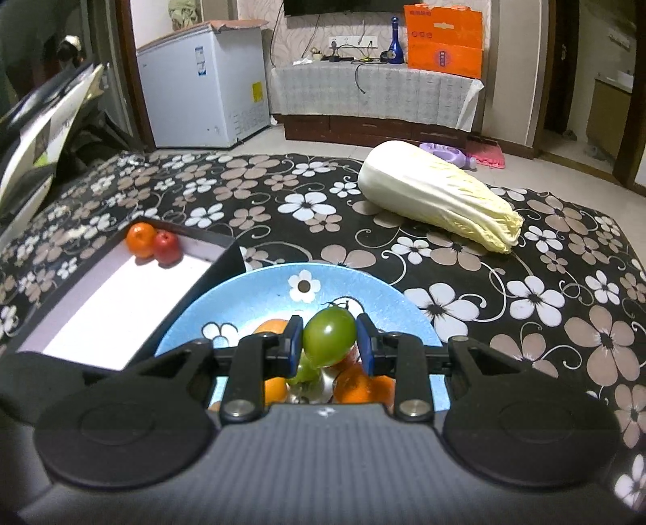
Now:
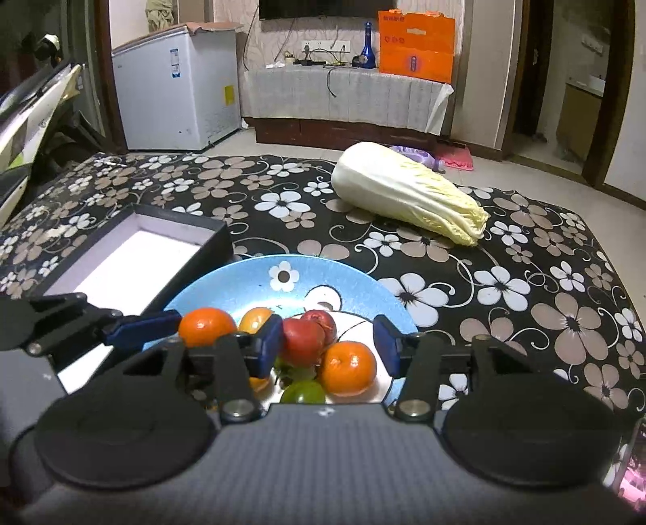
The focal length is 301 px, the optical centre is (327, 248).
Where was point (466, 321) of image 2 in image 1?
[496, 337]
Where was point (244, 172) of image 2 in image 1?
[269, 172]
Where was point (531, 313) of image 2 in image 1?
[565, 329]
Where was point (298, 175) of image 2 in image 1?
[324, 174]
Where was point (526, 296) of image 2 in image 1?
[560, 309]
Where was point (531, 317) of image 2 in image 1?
[565, 333]
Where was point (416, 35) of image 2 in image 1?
[443, 30]
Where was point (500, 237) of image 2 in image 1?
[534, 243]
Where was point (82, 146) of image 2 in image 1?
[108, 145]
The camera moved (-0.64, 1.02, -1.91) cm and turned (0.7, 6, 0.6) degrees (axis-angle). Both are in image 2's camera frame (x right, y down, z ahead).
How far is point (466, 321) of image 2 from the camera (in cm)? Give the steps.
Same point in image 1: (496, 337)
Lens distortion: too large to triangulate
Estimated depth: about 25.5 cm
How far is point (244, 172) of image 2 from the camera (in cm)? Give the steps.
Same point in image 1: (269, 172)
Lens distortion: small
With the camera's turn undone = (269, 172) rotated by (-0.7, -6, -0.6) degrees = (235, 175)
Parallax in x = 235 - 244 = -9 px, too small to triangulate
Estimated depth: about 49.8 cm
